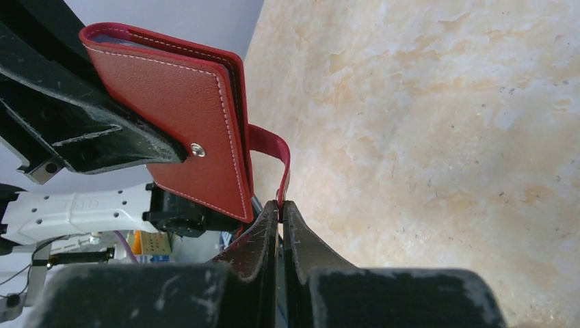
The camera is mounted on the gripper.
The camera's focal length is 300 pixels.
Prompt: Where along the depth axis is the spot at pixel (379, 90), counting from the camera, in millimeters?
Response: 310 mm

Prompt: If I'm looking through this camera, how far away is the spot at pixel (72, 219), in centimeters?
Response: 40.9 cm

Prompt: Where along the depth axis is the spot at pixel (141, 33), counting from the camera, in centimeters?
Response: 12.9 cm

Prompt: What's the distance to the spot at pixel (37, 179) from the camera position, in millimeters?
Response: 172 mm

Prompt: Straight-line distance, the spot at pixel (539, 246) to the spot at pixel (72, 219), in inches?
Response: 20.2 in

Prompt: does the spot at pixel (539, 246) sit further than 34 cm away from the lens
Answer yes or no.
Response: No

